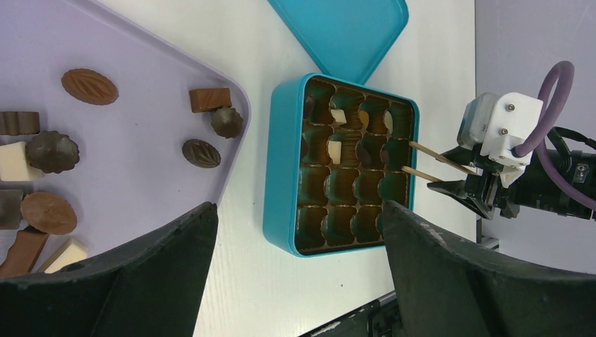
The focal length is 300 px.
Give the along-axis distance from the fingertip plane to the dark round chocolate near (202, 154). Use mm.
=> 105
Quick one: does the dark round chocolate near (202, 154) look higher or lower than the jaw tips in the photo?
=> higher
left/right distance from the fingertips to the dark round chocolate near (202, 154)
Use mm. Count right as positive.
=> -88
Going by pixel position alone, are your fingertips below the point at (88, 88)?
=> yes
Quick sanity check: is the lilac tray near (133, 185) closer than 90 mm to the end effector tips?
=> no
